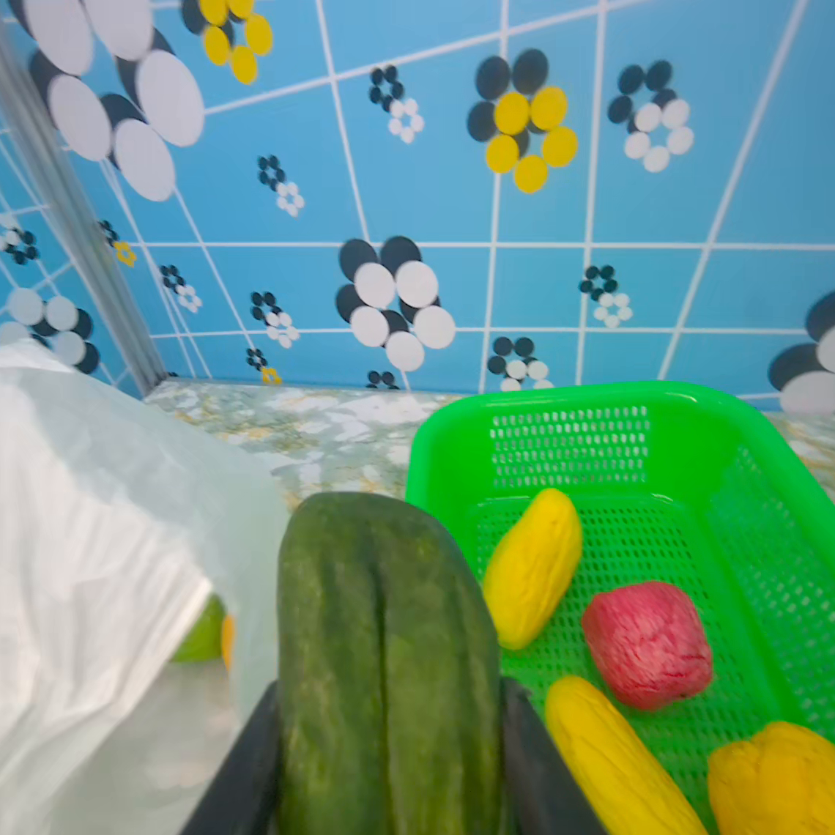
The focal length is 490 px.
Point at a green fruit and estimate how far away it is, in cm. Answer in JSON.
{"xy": [391, 803], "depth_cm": 7.0}
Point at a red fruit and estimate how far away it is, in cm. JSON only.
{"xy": [645, 633], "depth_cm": 29.3}
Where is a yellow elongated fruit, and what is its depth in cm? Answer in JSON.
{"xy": [532, 562], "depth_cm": 35.2}
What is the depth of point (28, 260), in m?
0.680
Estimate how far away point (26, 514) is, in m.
0.154
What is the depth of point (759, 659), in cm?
32.4
